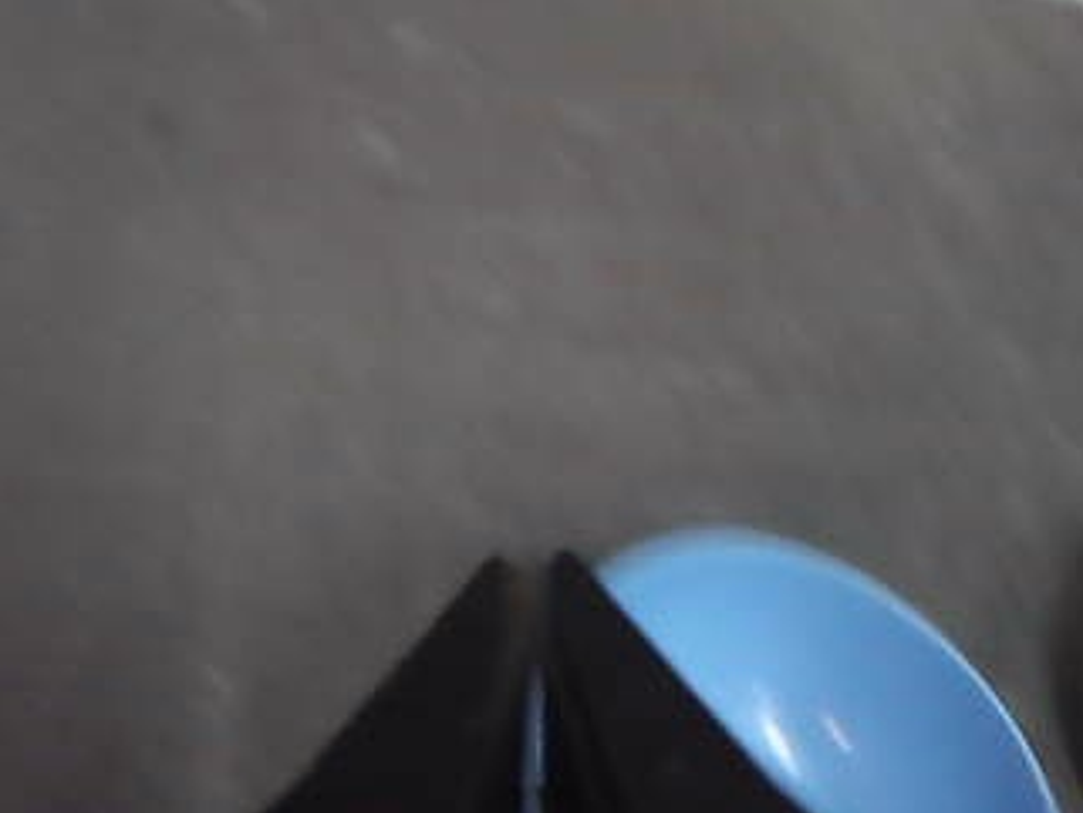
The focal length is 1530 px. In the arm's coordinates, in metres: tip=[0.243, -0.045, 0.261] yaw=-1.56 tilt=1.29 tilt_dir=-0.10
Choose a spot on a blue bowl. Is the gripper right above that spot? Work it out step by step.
Blue bowl: pixel (848, 720)
Spot straight below the gripper: below the image
Offset right in the image ≈ 0.163 m
Offset up in the image ≈ 0.163 m
Image right, in the arm's axes = (cos(yaw), sin(yaw)) = (cos(-1.56), sin(-1.56)) = (0.011, -1.000)
Image up, in the arm's axes = (-sin(yaw), cos(yaw)) = (1.000, 0.011)
Move = offset right * image right + offset up * image up = 0.163 * (0.011, -1.000) + 0.163 * (1.000, 0.011) = (0.165, -0.161) m
Target = tip + move = (0.243, -0.045) + (0.165, -0.161) = (0.408, -0.206) m
Distance to move = sqrt(0.165^2 + (-0.161)^2) = 0.231 m
Lined up (within 0.02 m)? 0.231 >= 0.02, so no
